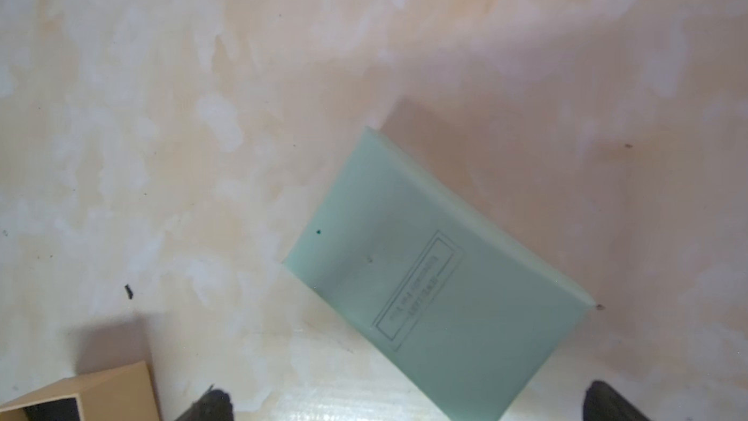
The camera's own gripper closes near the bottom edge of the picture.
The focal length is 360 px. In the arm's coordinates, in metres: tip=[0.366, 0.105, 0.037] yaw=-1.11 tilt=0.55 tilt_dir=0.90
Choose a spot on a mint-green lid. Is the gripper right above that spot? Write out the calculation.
Mint-green lid: at (435, 294)
Where the gripper would land: (430, 366)
Gap right in the picture ≈ 0.001 m
Gap up in the picture ≈ 0.023 m
Picture right, in the arm's axes = (cos(yaw), sin(yaw)) = (cos(-1.11), sin(-1.11)) = (0.445, -0.896)
Picture up, in the arm's axes = (-sin(yaw), cos(yaw)) = (0.896, 0.445)
Move = gap right * picture right + gap up * picture up = 0.001 * (0.445, -0.896) + 0.023 * (0.896, 0.445) = (0.021, 0.009) m
New position = tip + move = (0.366, 0.105) + (0.021, 0.009) = (0.387, 0.114) m
Distance to move = sqrt(0.021^2 + 0.009^2) = 0.023 m
Lined up (within 0.02 m)? 0.023 >= 0.02, so no
